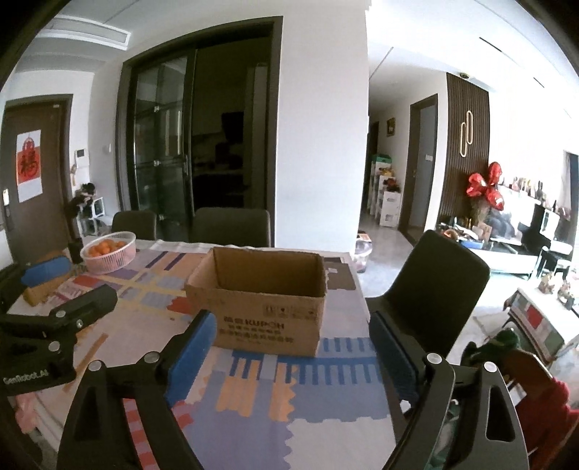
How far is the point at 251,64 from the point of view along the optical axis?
130.1 cm

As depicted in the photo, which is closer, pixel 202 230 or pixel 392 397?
pixel 392 397

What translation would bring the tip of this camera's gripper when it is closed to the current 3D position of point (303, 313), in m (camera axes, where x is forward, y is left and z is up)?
(0.203, -0.015, -0.062)

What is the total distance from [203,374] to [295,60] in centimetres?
168.1

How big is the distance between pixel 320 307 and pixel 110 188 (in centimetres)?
233.8

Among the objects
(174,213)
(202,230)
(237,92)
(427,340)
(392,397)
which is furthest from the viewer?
(174,213)

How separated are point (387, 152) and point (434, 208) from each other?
84.34 inches

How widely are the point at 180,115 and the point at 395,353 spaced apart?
2.000m

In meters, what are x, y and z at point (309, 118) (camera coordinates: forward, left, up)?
(1.277, -0.105, 0.849)

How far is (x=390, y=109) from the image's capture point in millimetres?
3400

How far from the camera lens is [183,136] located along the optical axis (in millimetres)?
1475

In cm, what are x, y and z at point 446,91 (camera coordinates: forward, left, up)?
(155.9, -170.5, 175.5)

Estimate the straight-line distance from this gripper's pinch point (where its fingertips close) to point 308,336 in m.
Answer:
0.253

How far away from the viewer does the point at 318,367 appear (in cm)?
36.6

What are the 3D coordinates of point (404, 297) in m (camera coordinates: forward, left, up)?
(0.785, -0.438, -0.192)

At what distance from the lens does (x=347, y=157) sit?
4.464 ft

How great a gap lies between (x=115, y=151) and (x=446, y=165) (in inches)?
132.60

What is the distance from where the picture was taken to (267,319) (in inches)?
13.56

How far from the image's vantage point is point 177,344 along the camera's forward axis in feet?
0.272

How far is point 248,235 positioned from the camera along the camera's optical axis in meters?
0.938

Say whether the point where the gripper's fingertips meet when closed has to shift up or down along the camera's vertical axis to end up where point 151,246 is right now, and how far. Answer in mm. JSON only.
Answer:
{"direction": "up", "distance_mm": 49}

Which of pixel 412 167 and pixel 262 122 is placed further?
pixel 412 167

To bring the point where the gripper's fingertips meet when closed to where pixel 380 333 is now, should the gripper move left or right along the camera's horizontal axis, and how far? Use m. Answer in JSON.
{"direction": "right", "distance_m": 0.043}

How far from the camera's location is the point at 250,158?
64.57 inches

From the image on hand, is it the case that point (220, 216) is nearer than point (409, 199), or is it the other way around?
point (220, 216)

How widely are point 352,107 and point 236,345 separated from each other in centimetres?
147.2

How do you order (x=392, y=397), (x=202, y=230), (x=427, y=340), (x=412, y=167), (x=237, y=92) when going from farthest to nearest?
(x=412, y=167)
(x=237, y=92)
(x=202, y=230)
(x=427, y=340)
(x=392, y=397)
